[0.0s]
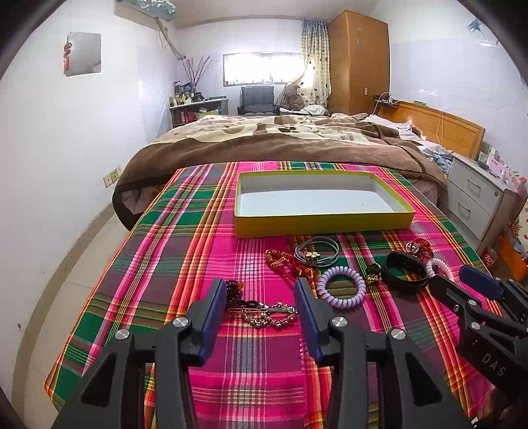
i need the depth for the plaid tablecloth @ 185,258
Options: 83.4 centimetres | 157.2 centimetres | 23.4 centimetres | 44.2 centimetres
23.4 centimetres
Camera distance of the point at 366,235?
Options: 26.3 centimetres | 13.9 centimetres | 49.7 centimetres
26.3 centimetres
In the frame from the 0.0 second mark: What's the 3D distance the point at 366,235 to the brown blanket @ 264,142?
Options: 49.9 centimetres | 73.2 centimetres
73.2 centimetres
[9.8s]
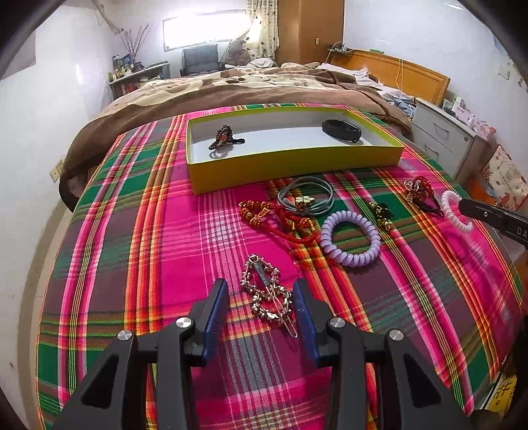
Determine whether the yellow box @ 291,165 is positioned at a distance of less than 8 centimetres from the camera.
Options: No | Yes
No
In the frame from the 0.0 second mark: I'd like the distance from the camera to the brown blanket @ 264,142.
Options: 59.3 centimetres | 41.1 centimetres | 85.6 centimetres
85.6 centimetres
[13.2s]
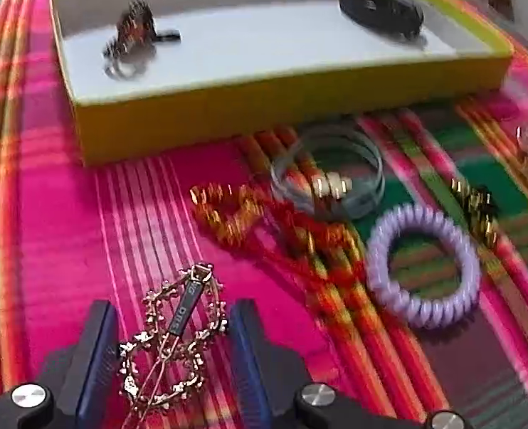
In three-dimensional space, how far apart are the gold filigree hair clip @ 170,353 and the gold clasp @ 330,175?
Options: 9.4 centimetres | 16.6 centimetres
9.4 centimetres
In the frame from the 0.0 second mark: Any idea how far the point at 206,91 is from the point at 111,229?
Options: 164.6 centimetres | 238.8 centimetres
238.8 centimetres
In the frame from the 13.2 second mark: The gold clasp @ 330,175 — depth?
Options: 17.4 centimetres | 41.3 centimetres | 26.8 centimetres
17.4 centimetres
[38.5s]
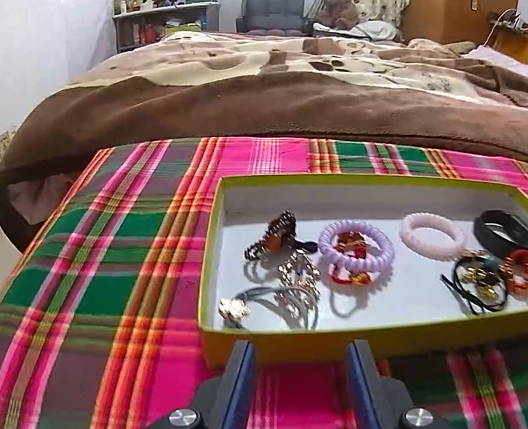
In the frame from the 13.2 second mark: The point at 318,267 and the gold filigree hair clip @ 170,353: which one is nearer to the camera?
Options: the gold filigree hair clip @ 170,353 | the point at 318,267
the gold filigree hair clip @ 170,353
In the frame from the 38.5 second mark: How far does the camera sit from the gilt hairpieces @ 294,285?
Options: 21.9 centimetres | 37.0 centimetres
21.9 centimetres
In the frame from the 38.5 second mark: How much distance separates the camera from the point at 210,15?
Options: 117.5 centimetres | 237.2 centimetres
237.2 centimetres
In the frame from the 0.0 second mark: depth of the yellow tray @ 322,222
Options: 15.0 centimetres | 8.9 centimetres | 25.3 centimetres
25.3 centimetres
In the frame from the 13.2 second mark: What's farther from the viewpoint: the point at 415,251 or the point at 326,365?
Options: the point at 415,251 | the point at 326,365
the point at 415,251
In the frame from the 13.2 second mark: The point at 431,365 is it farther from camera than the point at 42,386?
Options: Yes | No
Yes
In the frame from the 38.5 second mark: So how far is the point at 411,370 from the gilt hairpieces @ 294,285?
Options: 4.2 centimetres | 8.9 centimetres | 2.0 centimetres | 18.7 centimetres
8.9 centimetres
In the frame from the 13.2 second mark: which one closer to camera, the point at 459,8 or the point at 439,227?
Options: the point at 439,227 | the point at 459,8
the point at 439,227
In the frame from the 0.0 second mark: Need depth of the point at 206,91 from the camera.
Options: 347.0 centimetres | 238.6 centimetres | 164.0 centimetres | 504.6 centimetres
238.6 centimetres
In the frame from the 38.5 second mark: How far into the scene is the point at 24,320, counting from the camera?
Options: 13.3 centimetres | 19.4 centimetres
19.4 centimetres
